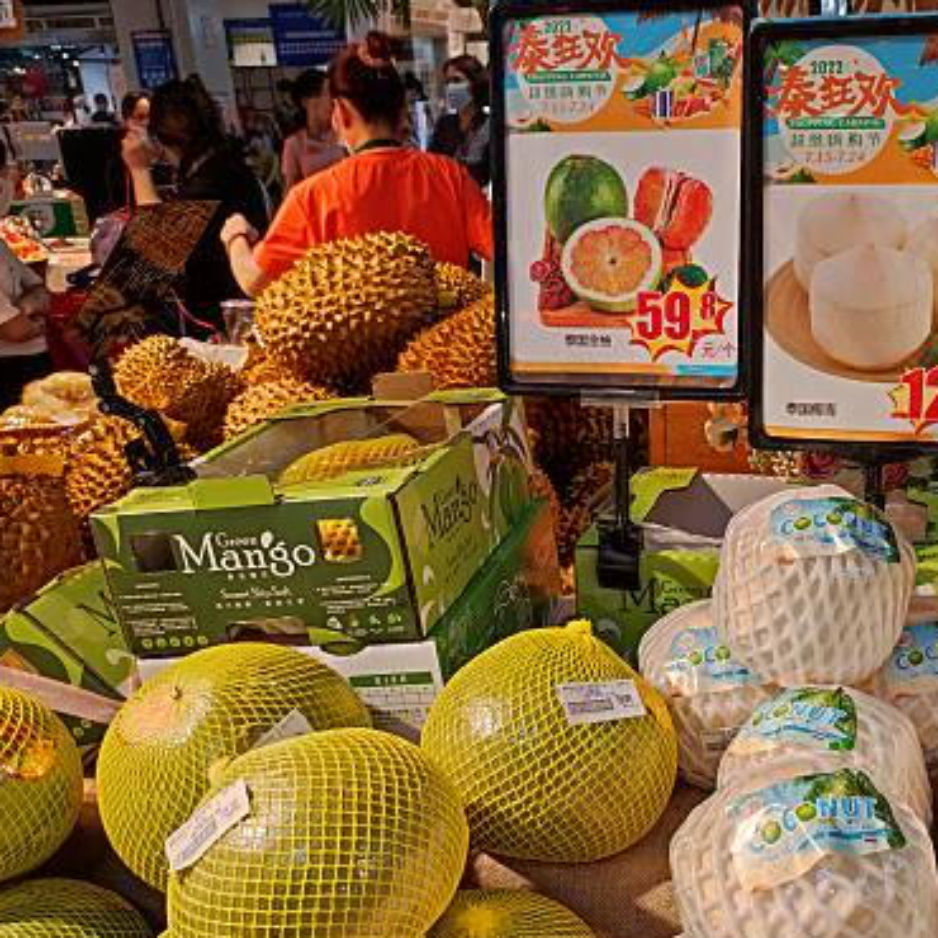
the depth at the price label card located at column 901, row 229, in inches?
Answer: around 47.9 in
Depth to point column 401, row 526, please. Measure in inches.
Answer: around 45.0 in
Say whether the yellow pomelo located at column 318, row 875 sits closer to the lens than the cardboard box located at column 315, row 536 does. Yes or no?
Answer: yes
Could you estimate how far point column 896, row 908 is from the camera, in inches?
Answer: around 36.6 in
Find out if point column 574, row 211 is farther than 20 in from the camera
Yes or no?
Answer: yes
